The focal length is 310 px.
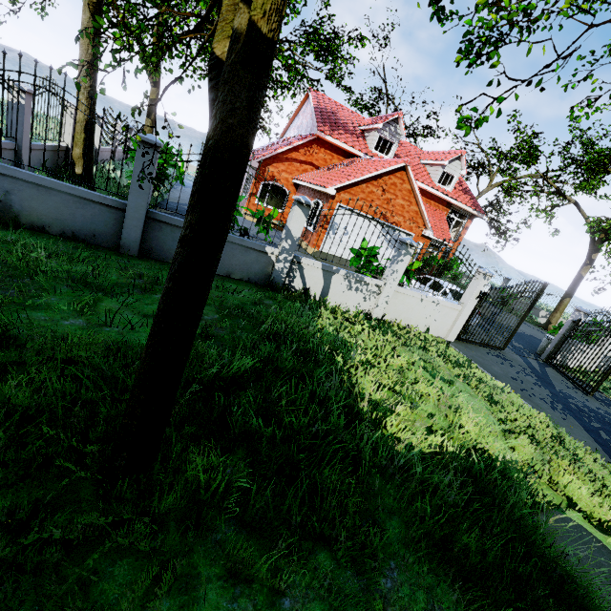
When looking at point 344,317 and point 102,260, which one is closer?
point 102,260

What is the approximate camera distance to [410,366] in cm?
638

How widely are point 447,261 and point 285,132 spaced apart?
17906mm

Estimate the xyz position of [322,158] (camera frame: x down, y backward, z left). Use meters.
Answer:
(-9.59, -19.86, -1.09)

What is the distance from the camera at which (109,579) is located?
70.0 inches

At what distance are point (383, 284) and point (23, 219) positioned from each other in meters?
8.26

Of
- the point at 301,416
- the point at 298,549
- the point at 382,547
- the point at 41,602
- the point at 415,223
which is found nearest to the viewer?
the point at 41,602

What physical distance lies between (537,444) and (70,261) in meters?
8.61

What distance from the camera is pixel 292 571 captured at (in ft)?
6.96

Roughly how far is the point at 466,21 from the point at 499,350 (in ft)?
36.0

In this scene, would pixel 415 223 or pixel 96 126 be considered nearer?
pixel 96 126

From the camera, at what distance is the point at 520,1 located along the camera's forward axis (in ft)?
17.3

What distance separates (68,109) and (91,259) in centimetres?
846

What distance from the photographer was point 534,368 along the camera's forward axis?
11383 mm

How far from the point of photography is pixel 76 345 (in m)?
3.39

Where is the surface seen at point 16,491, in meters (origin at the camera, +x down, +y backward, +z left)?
(1.21, -1.99, 1.88)

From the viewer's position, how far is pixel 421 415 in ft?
14.8

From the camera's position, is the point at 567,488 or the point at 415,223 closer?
the point at 567,488

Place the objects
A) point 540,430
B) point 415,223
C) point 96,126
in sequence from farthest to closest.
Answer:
point 415,223 → point 96,126 → point 540,430

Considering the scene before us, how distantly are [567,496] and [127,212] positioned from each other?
892cm

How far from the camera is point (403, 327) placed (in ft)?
30.5

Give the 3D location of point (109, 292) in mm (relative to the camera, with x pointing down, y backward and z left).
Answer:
(-196, -4648, 2985)

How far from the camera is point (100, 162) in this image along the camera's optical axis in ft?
48.0
